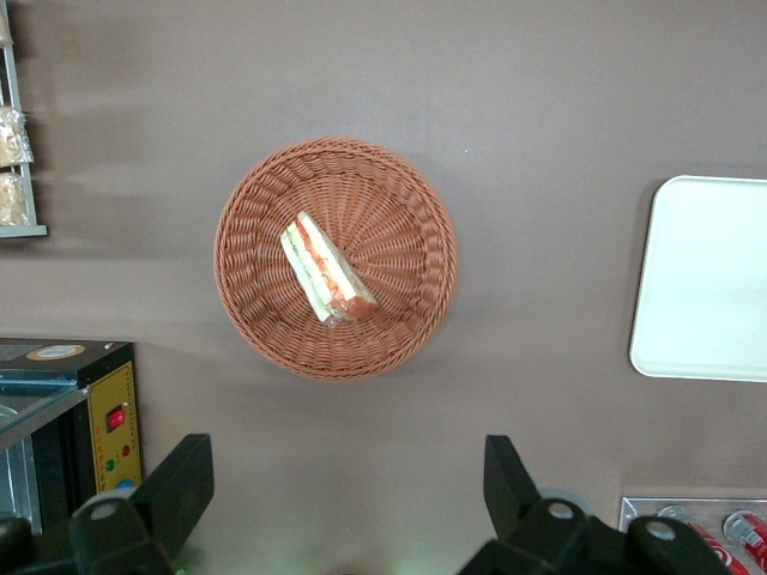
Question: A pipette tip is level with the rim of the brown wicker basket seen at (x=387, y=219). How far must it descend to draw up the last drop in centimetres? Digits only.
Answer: 4

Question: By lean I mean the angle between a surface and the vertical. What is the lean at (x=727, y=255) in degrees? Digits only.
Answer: 89

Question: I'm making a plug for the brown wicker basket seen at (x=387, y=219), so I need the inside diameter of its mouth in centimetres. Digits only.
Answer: 27

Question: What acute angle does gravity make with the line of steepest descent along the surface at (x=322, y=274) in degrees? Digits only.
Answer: 49

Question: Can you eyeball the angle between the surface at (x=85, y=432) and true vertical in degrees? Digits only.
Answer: 14

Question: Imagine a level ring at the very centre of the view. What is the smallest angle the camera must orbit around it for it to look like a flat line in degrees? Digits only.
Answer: 80

